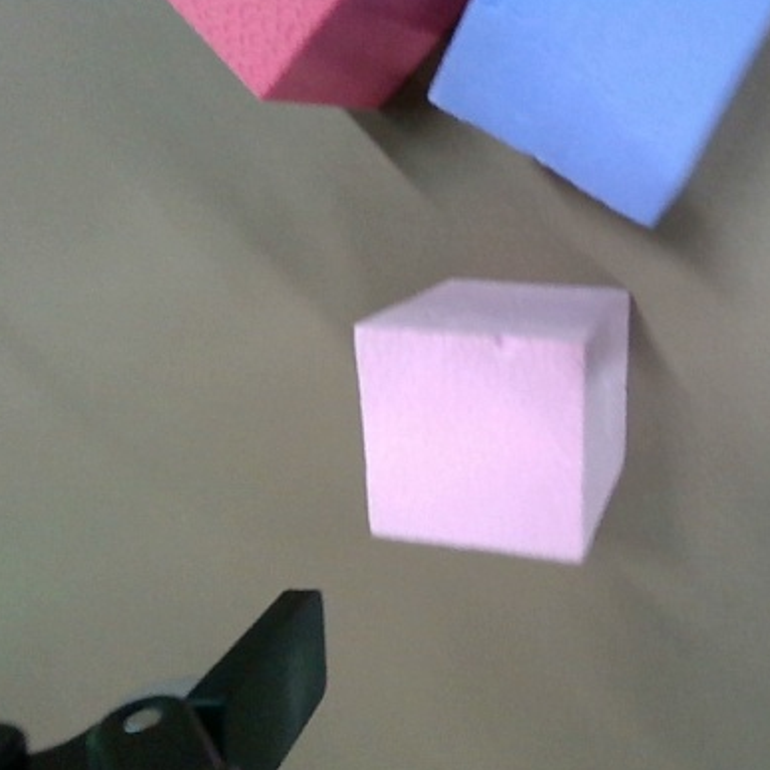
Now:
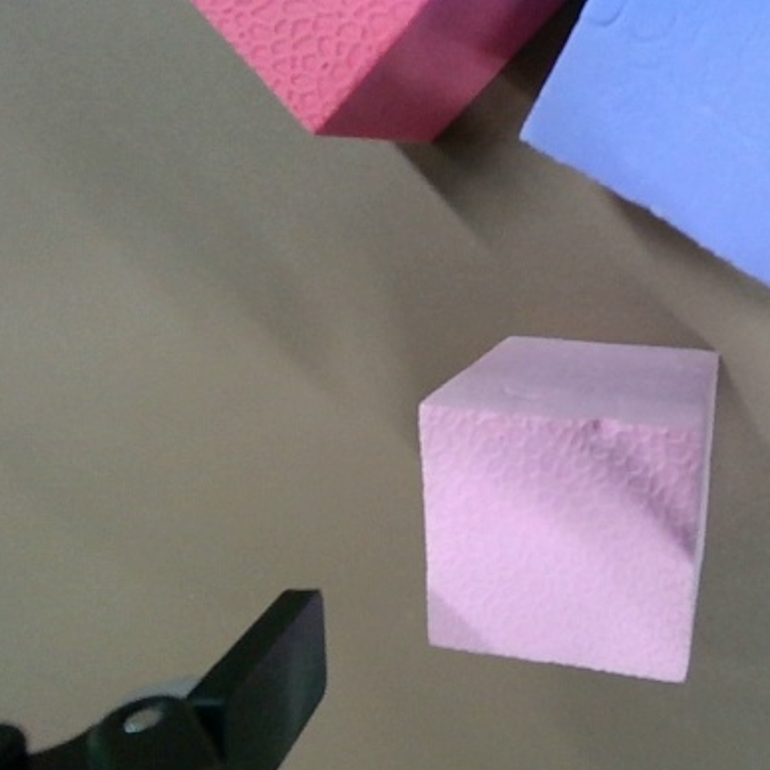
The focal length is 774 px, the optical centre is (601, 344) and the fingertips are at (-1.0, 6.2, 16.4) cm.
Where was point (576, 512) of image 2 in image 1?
[485, 416]
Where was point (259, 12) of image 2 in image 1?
out of view
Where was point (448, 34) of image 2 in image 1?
[376, 14]
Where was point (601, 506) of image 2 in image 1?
[506, 411]
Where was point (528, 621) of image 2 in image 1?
[451, 512]
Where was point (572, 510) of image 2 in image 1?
[481, 415]
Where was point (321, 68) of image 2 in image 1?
[265, 44]
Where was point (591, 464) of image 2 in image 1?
[496, 375]
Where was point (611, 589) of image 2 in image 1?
[517, 483]
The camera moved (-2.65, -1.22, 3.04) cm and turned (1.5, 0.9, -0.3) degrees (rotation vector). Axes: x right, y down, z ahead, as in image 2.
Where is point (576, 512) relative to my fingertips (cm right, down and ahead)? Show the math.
In image 1: (485, 416)
Lens distortion: small
Corrected for the turn = (485, 416) rotated by (-1.5, -0.9, 0.3) degrees = (472, 436)
Shift in x = 472 - 576 = -104 px
Pixels from centre = 472 - 601 = -129 px
Depth = (focal length * move right - pixels from centre * move ahead) / shift = (774 * (-2.65) - (-129) * 3.04) / (-104) = (-2051.1 - (-392.16)) / (-104) = -1658.94 / (-104) = 16.0 cm
Right of the camera = (x - centre x) * depth / focal length = (576 - 601) * 16.0 / 774 = -0.5 cm
Down from the camera = (y - centre y) * depth / focal length = (512 - 344) * 16.0 / 774 = 3.5 cm
Offset = (right, down, depth) - fingertips = (-0.5, 3.5, 16.0) - (-1.0, 6.2, 16.4) = (0.5, -2.7, -0.4) cm
Would the fingertips close on that exact spot? no
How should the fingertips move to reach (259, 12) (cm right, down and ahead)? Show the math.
In image 1: out of view, so can't triangulate
Depth ~ 15.1 cm
Right of the camera = (x - centre x) * depth / focal length = (259 - 601) * 15.1 / 774 = -6.7 cm
Down from the camera = (y - centre y) * depth / focal length = (12 - 344) * 15.1 / 774 = -6.5 cm
Offset = (right, down, depth) - fingertips = (-6.7, -6.5, 15.1) - (-1.0, 6.2, 16.4) = (-5.7, -12.7, -1.3) cm
Would the fingertips close on that exact spot? no
